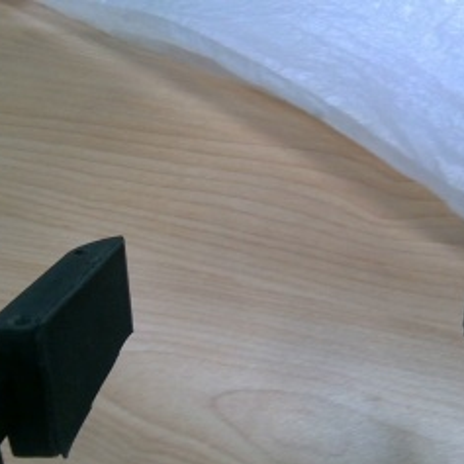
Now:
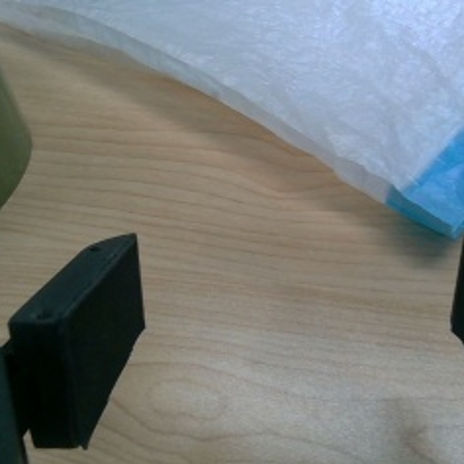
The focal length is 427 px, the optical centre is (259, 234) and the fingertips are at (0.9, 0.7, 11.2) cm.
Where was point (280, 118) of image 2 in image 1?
[390, 144]
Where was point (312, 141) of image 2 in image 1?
[425, 171]
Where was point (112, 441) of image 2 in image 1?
out of view
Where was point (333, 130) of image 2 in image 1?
[445, 159]
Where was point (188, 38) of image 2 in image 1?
[286, 51]
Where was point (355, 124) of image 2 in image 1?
out of view
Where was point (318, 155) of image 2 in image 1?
[429, 185]
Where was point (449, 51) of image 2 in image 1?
out of view
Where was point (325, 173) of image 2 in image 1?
[432, 202]
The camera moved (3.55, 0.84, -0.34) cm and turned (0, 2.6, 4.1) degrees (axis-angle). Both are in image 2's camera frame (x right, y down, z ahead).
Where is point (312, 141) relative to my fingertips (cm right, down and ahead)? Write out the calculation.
In image 1: (425, 171)
Lens distortion: small
Corrected for the turn = (425, 171) rotated by (0, -2.6, -4.1) degrees = (398, 161)
Parallax in x = 398 − 312 = 86 px
Pixels from centre = 398 − 259 = 139 px
Depth = (focal length × move right − pixels from centre × move ahead) / parallax = (427 × 3.55 − 139 × (-0.34)) / 86 = (1515.85 − (-47.26)) / 86 = 1563.11 / 86 = 18.2 cm
Right of the camera = (x − centre x) × depth / focal length = (312 − 259) × 18.2 / 427 = 2.3 cm
Down from the camera = (y − centre y) × depth / focal length = (141 − 234) × 18.2 / 427 = -4.0 cm
Offset = (right, down, depth) − fingertips = (2.3, -4.0, 18.2) − (0.9, 0.7, 11.2) = (1.4, -4.7, 7.0) cm
Between the fingers? no
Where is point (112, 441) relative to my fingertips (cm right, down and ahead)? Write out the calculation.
In image 1: out of view, so can't triangulate
Depth ≈ 12.7 cm
Right of the camera = (x − centre x) × depth / focal length = (112 − 259) × 12.7 / 427 = -4.4 cm
Down from the camera = (y − centre y) × depth / focal length = (441 − 234) × 12.7 / 427 = 6.2 cm
Offset = (right, down, depth) − fingertips = (-4.4, 6.2, 12.7) − (0.9, 0.7, 11.2) = (-5.3, 5.5, 1.5) cm
Between the fingers? no
